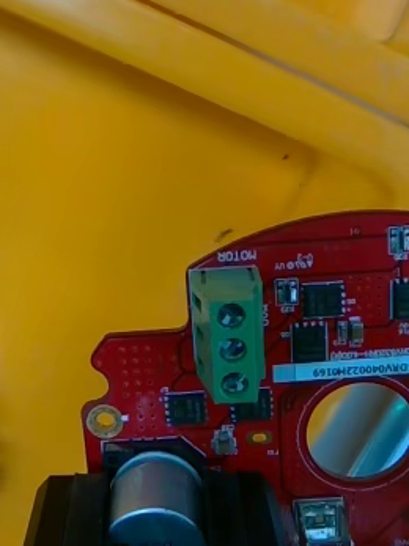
- So how far is the surface at <302, 137> from the surface at <283, 73> (inches)? Tell me briefly.
- Roughly 0.7 inches in a straight line.
- How much more distant than the surface at <302, 137> is the surface at <205, 145> (inches)? Tell me briefly.
- I'd say 2.4 inches.
- Which is farther out, the surface at <283, 73> or the surface at <106, 261>? Tell me briefly.
- The surface at <106, 261> lies farther out.
